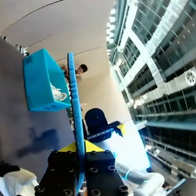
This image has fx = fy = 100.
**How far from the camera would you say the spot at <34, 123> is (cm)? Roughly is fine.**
39 centimetres

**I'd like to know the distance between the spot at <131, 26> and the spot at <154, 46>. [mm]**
1962 millimetres

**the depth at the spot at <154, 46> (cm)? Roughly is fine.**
344 centimetres

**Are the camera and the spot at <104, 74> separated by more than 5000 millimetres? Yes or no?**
No

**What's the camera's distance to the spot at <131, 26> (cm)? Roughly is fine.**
422 centimetres

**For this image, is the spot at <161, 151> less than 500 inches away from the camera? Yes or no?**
Yes

